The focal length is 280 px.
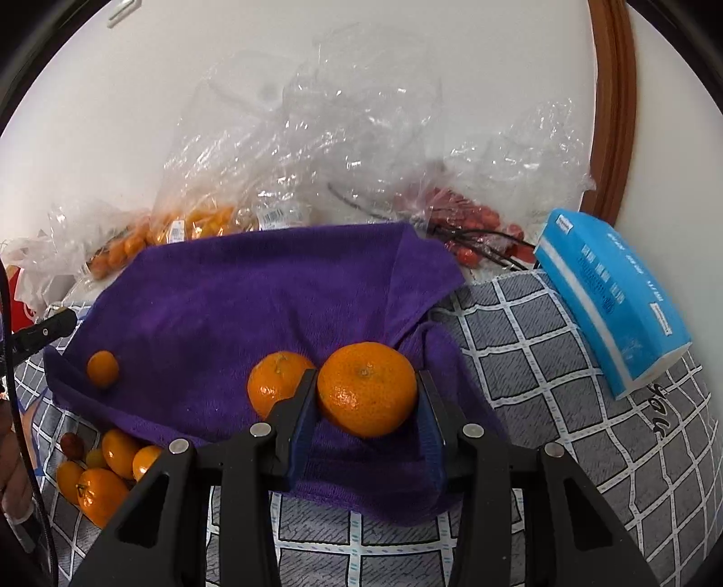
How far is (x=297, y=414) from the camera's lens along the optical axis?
85 millimetres

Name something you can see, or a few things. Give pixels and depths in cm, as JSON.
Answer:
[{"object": "purple towel", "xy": [235, 298], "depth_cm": 23.0}, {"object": "resting mandarin", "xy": [276, 386], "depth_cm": 13.3}]

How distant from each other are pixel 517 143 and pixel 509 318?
0.834 feet

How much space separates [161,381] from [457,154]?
15.53 inches

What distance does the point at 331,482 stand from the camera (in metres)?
0.098

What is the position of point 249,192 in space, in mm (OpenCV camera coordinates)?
(-141, -139, 294)

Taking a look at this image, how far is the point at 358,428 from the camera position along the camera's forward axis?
9.6 centimetres

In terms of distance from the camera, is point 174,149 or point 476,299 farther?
point 174,149

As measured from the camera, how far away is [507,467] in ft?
0.190

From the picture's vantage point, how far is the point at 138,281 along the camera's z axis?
23.7cm

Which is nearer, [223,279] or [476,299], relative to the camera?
[476,299]

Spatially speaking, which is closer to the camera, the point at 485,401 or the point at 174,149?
the point at 485,401

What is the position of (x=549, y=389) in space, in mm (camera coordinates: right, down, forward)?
(116, 52, 143)

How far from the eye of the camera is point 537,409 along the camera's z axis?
0.138 metres

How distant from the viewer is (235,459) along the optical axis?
0.061 metres

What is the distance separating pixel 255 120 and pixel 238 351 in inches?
11.06

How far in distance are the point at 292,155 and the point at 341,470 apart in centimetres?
26.7

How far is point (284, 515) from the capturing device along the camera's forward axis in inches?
4.23
